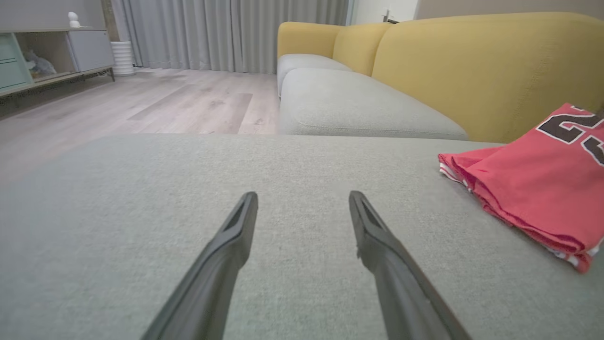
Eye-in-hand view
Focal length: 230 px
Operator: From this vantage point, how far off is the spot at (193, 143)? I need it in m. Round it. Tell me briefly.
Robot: Roughly 0.36 metres.
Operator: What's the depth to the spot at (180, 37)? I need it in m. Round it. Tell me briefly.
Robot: Approximately 3.04 metres.
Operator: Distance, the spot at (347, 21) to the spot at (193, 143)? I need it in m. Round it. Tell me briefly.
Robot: They're about 3.53 metres apart.
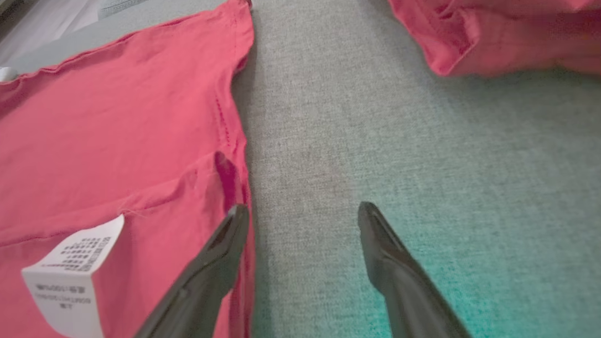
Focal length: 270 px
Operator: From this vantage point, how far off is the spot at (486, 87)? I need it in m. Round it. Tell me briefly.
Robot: Roughly 0.13 metres.
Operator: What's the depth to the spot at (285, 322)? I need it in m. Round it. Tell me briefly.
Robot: Approximately 0.09 metres.
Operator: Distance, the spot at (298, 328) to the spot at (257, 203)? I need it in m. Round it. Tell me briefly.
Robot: They're about 0.05 metres apart.
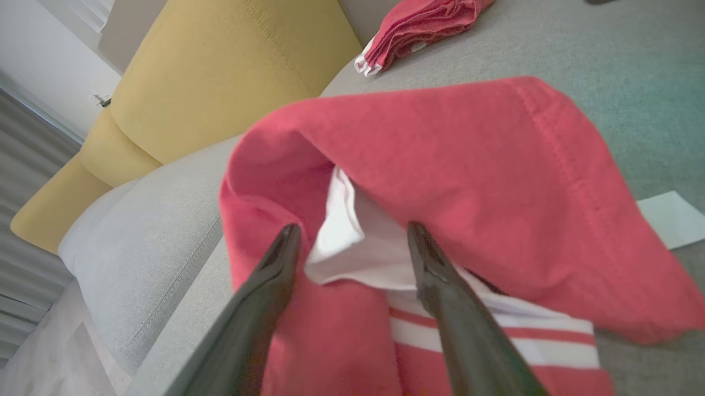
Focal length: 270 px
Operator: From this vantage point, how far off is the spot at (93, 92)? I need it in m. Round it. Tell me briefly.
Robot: Roughly 1.58 metres.
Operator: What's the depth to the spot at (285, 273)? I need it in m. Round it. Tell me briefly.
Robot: Approximately 0.08 metres.
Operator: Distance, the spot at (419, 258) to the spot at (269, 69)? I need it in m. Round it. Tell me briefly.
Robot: They're about 0.64 metres apart.
